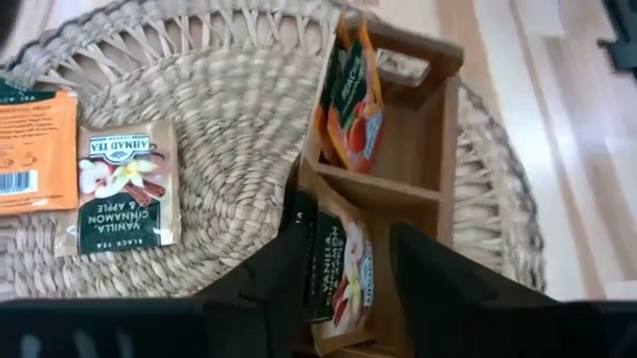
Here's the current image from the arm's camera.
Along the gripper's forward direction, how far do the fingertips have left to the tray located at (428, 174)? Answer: about 2.9in
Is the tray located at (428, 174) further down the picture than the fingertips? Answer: no
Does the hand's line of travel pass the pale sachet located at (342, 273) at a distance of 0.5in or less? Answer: no
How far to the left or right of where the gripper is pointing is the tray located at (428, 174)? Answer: right 1.9in
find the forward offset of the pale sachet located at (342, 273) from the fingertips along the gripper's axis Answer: about 0.9in
